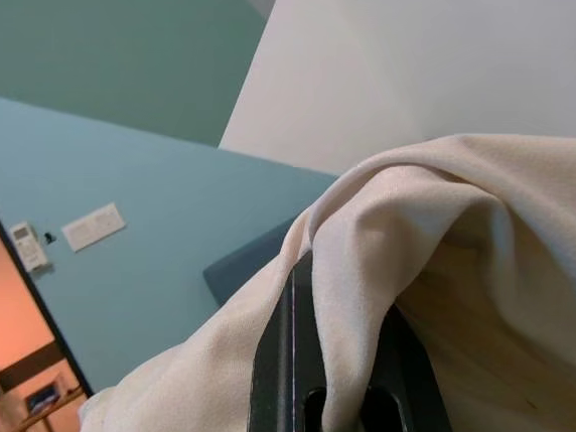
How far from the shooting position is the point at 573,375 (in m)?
0.079

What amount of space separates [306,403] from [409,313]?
3.7 centimetres

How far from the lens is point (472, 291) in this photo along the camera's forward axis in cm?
8.4

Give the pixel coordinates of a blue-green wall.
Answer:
[121, 165]

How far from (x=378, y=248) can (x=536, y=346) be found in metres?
0.041

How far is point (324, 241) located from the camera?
0.081 meters

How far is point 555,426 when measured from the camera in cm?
8.2

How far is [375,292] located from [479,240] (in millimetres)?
26

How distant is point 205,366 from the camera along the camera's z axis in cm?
10.1

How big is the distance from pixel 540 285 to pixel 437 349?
24mm

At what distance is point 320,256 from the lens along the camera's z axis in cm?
8.0

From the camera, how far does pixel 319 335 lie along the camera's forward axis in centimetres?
6.9

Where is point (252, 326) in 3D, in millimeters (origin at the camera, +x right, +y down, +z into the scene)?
(-9, 27, 102)

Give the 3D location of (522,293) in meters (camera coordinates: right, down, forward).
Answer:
(0.046, 0.015, 0.080)

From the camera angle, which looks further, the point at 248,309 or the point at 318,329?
the point at 248,309

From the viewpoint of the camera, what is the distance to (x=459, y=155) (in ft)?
0.273

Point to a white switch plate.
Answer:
[92,227]
